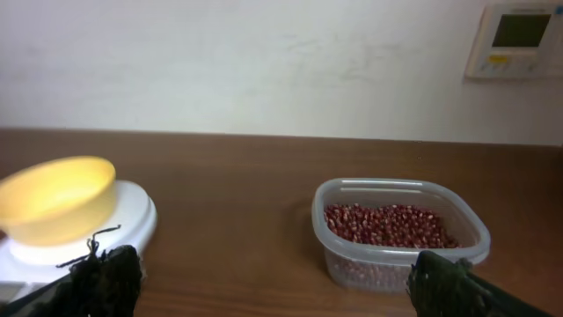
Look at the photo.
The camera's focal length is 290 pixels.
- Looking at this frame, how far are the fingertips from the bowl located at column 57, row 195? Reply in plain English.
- Distance from the fingertips to the bowl located at column 57, row 195: 378 mm.
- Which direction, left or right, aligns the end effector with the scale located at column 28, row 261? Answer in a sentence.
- Relative to the end effector, the scale located at column 28, row 261 falls on the left.
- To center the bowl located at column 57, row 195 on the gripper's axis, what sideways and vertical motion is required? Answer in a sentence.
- The sideways and vertical offset from the gripper's axis to the bowl located at column 57, row 195 is 278 mm left and 117 mm down.
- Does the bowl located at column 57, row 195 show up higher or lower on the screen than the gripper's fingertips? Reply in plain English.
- The bowl located at column 57, row 195 is higher in the image.
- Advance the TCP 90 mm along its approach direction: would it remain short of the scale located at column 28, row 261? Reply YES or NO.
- YES
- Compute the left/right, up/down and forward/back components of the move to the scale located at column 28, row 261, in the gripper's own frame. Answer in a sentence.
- Using the gripper's own axes, the move from the fingertips to the scale located at column 28, row 261 is 251 mm left, 140 mm down and 141 mm forward.
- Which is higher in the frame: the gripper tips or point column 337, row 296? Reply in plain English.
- In the frame, the gripper tips appear higher than point column 337, row 296.
